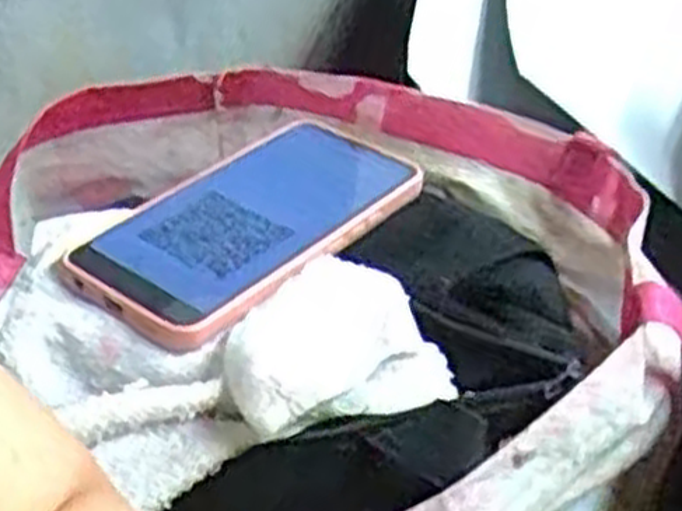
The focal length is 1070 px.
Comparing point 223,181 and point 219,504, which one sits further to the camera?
point 223,181

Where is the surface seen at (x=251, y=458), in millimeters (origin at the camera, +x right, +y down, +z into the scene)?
(-32, 73, 387)

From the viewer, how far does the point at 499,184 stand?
1.832 feet

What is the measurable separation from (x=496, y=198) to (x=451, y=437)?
207mm

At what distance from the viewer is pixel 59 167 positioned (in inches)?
23.49

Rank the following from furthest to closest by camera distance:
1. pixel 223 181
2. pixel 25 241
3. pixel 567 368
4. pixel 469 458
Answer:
pixel 25 241, pixel 223 181, pixel 567 368, pixel 469 458

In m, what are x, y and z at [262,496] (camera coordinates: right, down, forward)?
(-0.028, 0.085, 0.379)

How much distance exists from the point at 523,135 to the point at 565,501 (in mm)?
212

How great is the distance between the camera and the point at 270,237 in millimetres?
463

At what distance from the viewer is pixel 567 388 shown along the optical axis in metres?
0.398

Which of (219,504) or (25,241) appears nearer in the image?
(219,504)

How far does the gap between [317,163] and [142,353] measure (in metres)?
0.155

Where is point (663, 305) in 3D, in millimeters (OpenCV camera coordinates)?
(123, 19, 424)

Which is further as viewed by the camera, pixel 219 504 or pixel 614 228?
pixel 614 228

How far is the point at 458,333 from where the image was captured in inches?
16.57

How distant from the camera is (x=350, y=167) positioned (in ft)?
1.722

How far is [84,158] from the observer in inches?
23.44

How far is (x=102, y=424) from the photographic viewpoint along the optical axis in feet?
1.252

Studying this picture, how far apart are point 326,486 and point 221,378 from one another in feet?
0.174

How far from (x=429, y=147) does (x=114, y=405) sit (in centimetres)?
25.1

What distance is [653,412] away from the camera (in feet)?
1.409

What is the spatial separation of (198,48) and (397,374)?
0.513 metres

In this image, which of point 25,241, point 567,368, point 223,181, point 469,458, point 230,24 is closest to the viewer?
point 469,458
